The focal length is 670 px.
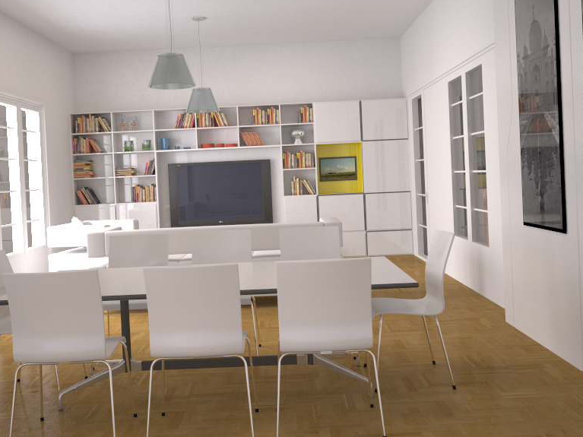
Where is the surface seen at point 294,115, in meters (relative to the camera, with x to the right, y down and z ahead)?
(0.05, -1.68, 10.89)

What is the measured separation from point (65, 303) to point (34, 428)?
909 mm

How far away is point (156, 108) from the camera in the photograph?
10.9m

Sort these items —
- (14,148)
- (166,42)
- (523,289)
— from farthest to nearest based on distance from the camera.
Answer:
(166,42)
(14,148)
(523,289)

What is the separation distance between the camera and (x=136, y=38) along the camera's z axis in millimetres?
9934

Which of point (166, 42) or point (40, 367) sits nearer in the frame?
point (40, 367)

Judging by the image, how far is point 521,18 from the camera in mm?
5068

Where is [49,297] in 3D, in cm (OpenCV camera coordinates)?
(-121, 39, 335)

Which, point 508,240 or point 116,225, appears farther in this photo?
point 116,225

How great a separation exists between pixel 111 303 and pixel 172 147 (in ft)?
20.6

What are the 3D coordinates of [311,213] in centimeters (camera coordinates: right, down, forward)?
(31, -8, 1070)

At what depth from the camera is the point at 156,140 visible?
10767 mm

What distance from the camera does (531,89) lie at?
496cm

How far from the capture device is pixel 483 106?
6.89 meters

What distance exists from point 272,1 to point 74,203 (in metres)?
4.73

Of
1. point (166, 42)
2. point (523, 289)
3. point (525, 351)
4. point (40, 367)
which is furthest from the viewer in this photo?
point (166, 42)

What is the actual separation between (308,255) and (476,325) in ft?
5.35

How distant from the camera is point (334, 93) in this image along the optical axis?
36.0 feet

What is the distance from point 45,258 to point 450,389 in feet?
22.1

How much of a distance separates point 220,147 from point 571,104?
6938 millimetres

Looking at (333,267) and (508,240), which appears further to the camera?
(508,240)

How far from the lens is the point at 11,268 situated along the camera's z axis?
15.1 feet

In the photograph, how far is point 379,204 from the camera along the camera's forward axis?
1070cm
